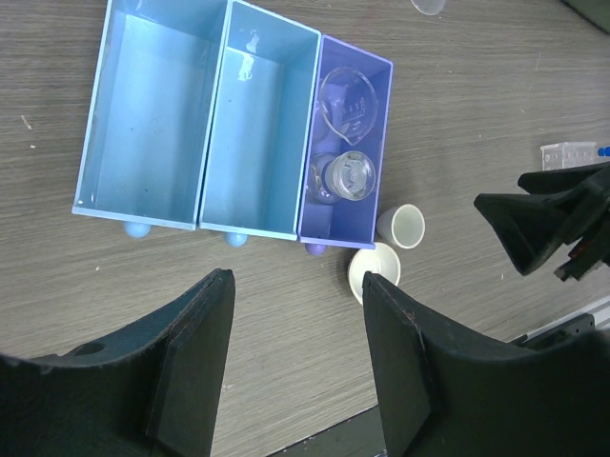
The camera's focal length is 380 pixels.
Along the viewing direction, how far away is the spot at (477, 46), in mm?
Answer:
476 mm
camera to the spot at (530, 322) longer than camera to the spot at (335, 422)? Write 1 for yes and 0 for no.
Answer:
1
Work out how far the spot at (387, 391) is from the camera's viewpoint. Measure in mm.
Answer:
106 mm
